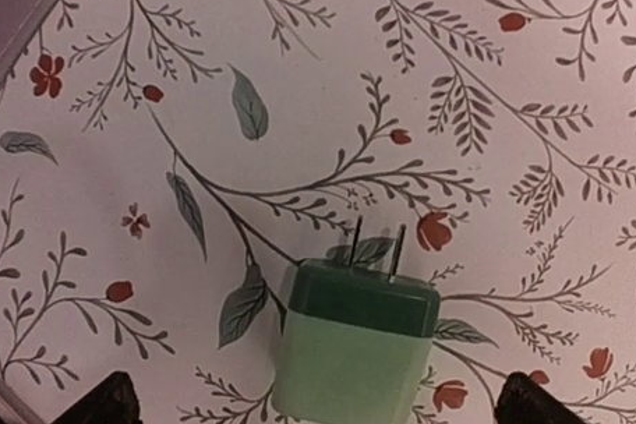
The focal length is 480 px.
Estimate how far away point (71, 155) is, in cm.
15.9
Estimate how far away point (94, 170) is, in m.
0.158
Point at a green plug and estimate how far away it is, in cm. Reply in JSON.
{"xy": [359, 329], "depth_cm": 12.0}
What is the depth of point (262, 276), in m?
0.150
